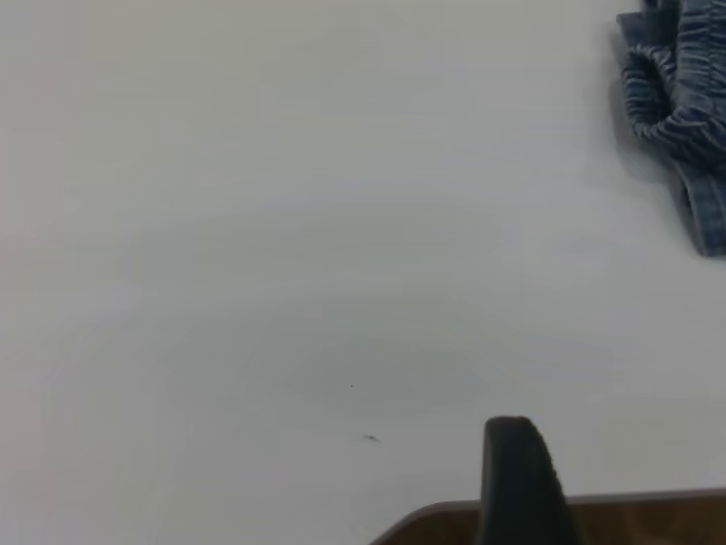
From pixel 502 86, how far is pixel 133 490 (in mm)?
340

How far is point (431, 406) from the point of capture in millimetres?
408

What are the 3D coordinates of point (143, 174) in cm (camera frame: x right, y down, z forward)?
(-13.1, -5.9, 47.2)

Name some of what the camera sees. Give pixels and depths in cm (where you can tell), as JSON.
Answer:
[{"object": "brown floor", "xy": [667, 540]}, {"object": "waistband", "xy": [699, 83], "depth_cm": 48.1}]

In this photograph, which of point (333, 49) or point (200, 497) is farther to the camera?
point (333, 49)

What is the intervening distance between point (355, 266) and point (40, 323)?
0.173m

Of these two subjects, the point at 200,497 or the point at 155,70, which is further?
the point at 155,70

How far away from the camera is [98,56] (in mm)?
531

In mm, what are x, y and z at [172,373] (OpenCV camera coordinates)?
(-99, 53, 410)

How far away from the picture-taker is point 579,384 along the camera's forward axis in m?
0.420

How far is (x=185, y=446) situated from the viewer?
1.289 ft

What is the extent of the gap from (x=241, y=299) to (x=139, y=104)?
0.163 meters

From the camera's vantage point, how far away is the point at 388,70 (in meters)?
0.529

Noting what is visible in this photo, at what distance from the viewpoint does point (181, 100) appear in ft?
1.669

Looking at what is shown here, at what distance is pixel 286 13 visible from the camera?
1.825ft

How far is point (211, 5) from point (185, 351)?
0.271 metres

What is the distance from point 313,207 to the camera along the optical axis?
0.460 m
